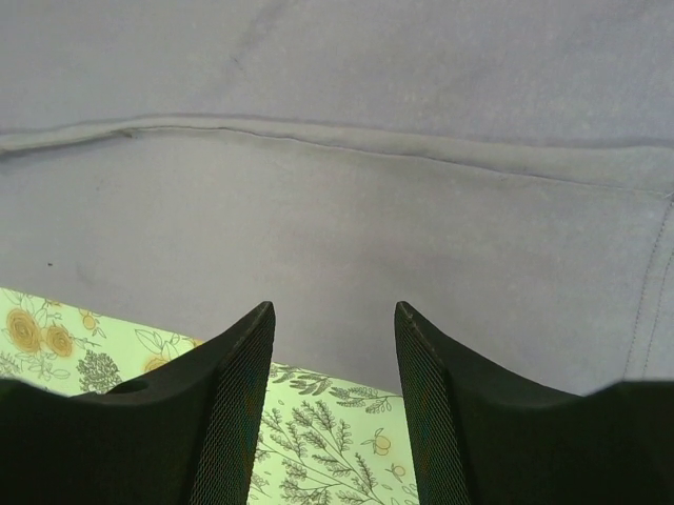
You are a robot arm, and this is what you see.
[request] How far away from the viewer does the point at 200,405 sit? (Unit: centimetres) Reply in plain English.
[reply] The photo places the point at 200,405 at a depth of 7 cm.
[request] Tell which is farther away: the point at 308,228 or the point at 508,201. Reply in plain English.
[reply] Checking the point at 308,228 against the point at 508,201, the farther from the camera turns out to be the point at 308,228.
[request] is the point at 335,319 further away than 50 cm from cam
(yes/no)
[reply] no
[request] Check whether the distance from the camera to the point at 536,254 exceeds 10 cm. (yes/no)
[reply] yes
